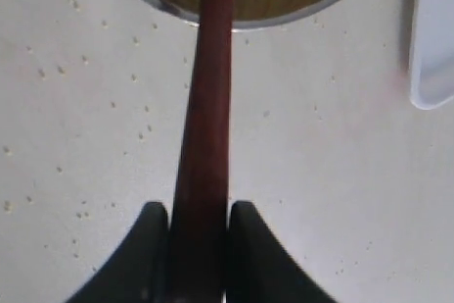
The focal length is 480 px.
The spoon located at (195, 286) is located 1.9 centimetres from the end effector's fingertips.
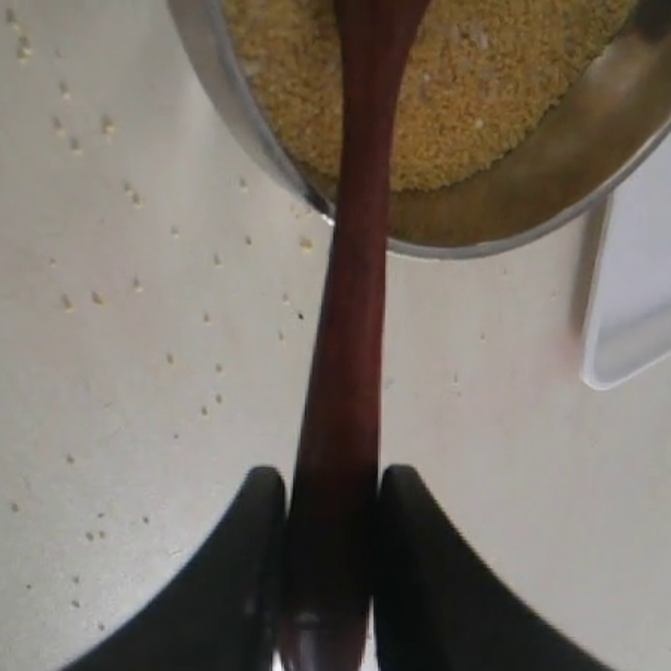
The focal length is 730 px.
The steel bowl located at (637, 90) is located 12.4 centimetres from the end effector's fingertips.
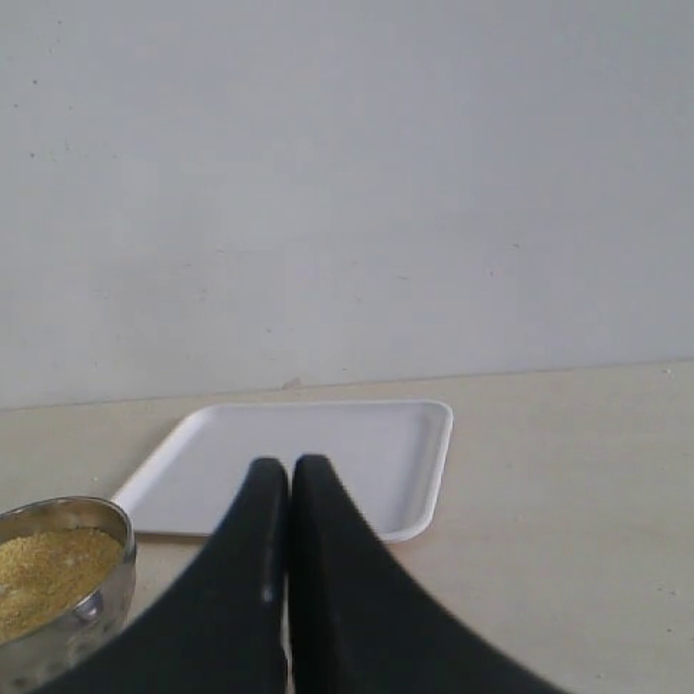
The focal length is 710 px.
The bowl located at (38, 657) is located 32.2 centimetres from the end effector's fingertips.
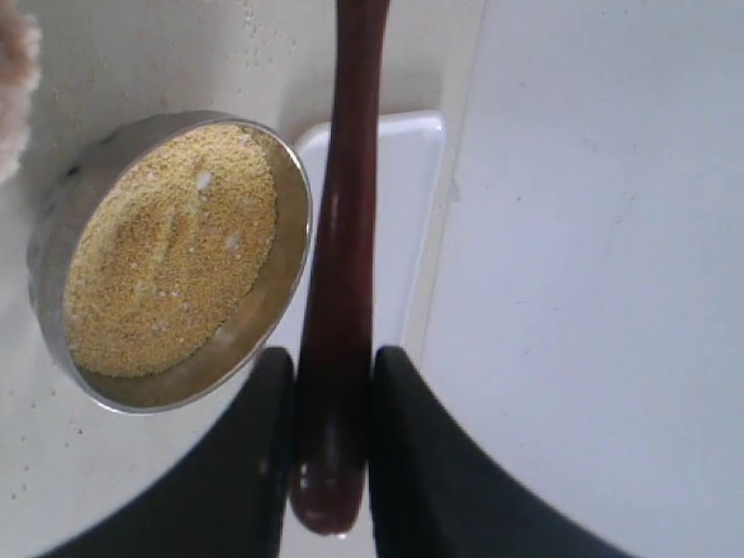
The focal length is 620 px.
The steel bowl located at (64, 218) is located 15.1 centimetres from the end effector's fingertips.
